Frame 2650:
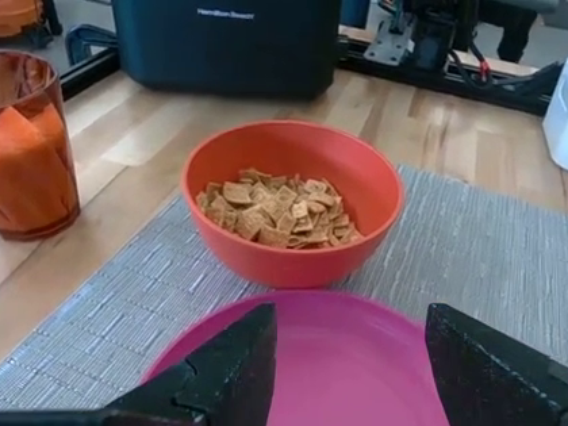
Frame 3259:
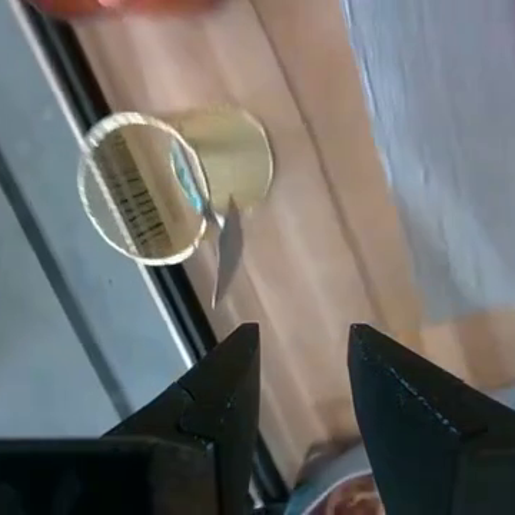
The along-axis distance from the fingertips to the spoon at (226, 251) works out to 245 mm.
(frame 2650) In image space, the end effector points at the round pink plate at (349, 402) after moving down.
